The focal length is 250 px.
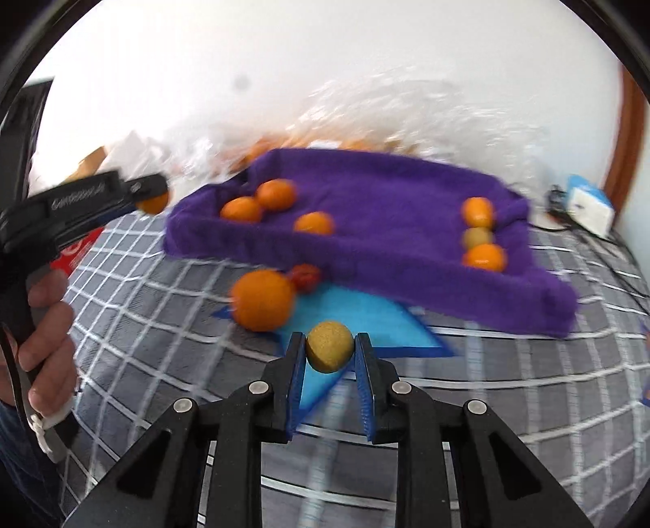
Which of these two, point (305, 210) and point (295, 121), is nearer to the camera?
point (305, 210)

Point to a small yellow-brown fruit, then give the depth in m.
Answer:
(329, 351), 0.106 m

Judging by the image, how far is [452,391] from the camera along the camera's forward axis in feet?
0.41

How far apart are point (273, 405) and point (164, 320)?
157 millimetres

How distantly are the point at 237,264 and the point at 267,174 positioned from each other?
16.3 cm

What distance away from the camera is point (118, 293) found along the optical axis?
197 millimetres

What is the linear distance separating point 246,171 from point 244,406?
0.30 m

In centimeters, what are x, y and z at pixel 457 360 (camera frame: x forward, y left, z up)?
(14.1, -8.2, -5.4)

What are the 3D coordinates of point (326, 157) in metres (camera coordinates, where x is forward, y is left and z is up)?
(0.326, 0.006, 0.167)

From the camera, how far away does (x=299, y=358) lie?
97 millimetres

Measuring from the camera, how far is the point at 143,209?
157 millimetres

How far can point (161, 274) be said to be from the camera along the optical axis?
0.21 meters

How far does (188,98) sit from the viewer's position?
0.41 metres

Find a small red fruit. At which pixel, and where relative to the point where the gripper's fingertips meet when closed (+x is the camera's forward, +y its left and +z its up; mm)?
[306,276], offset (49, 19, 36)

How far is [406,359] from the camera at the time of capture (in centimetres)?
14.6

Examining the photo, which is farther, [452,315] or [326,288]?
[326,288]

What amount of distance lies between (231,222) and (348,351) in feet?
0.50

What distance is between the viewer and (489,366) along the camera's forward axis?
0.438ft

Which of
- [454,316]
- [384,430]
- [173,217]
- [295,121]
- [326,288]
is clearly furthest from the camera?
[295,121]
